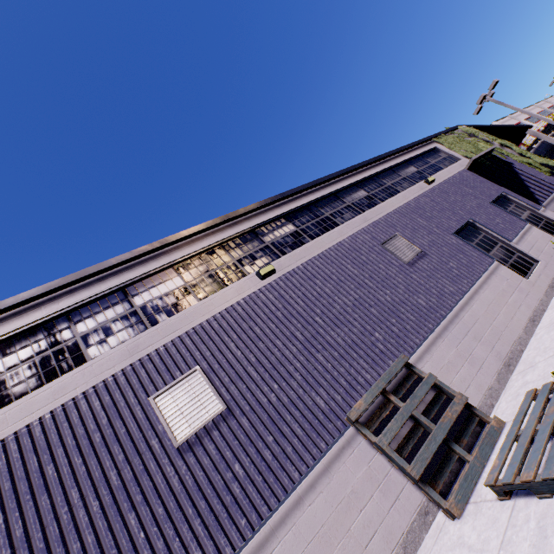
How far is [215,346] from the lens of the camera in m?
5.80

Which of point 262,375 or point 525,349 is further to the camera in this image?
point 525,349

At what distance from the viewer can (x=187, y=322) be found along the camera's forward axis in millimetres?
6074

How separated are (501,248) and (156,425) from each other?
11527 mm

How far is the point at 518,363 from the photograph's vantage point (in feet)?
21.1

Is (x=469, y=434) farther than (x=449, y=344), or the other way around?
(x=449, y=344)

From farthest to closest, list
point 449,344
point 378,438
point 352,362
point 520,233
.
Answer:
point 520,233, point 449,344, point 352,362, point 378,438

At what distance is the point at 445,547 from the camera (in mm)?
3736

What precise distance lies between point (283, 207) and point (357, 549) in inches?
325

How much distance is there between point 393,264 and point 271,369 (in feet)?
16.0

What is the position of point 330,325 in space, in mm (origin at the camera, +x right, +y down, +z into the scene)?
(1247, 1146, 6488)

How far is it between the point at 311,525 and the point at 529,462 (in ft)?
10.00

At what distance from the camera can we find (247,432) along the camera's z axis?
485 cm

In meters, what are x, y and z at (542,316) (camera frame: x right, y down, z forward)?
(7.24, 1.08, 7.56)

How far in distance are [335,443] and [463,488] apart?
1.92m

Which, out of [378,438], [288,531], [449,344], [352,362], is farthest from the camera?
[449,344]

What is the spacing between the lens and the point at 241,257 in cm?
775

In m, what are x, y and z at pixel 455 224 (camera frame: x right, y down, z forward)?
(6.41, -1.88, 9.93)

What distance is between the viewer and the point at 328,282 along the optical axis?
736 centimetres

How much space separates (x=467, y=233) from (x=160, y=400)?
10.9m

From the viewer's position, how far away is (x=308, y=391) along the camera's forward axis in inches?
214

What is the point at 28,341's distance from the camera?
552 centimetres

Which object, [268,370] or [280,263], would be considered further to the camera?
[280,263]
